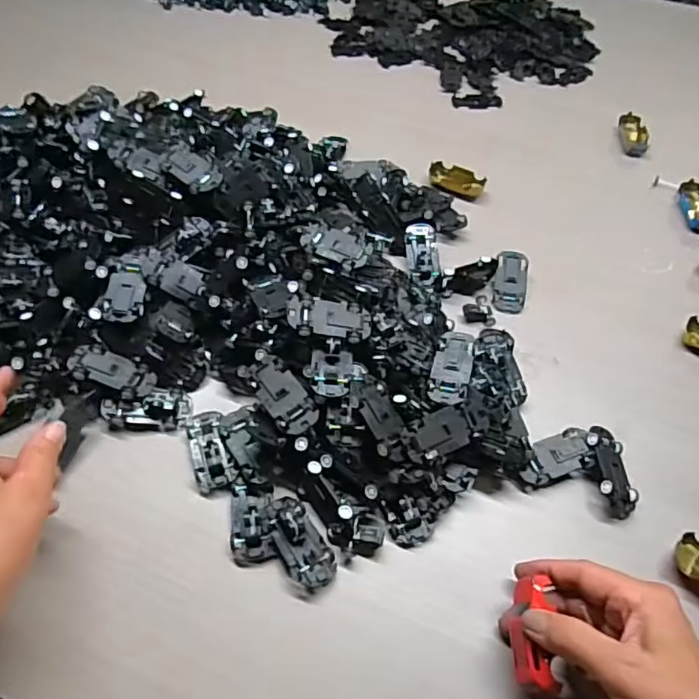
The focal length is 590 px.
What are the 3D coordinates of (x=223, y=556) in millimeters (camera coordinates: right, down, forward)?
(-86, 141, 406)

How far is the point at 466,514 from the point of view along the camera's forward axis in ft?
1.385

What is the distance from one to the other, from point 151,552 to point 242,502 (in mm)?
68

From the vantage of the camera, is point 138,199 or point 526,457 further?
point 138,199

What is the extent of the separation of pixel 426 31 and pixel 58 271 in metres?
0.652

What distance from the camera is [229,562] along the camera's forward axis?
0.403 metres

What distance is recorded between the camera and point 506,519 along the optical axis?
1.382ft

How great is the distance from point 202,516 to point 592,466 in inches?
11.31

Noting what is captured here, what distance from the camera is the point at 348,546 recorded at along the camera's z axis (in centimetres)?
39.8

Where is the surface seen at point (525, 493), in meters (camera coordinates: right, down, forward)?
(0.132, 0.107, 0.438)

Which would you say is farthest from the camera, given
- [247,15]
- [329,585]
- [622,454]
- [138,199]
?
[247,15]

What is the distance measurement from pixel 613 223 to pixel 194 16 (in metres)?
0.699

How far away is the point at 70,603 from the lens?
1.255 feet

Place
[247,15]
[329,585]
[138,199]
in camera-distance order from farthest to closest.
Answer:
[247,15] → [138,199] → [329,585]

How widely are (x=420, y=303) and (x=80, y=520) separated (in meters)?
0.318

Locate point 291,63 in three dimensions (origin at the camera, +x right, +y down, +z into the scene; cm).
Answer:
(-8.3, -40.9, 83.5)

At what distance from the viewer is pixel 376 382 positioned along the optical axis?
17.05 inches

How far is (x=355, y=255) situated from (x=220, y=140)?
8.25 inches

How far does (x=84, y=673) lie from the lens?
36.1 cm

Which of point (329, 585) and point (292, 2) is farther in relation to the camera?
point (292, 2)

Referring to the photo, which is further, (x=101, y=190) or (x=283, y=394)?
(x=101, y=190)

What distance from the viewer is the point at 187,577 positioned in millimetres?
399

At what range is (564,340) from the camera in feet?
1.734
